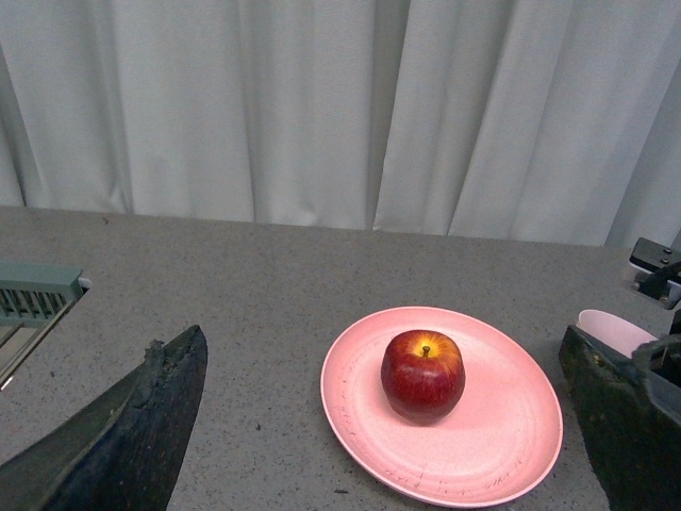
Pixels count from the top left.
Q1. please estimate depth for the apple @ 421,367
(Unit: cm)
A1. 36.2

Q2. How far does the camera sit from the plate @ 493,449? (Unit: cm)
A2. 37.7

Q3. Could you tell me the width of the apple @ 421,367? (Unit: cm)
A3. 7.2

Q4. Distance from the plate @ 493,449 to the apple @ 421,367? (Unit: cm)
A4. 10.4

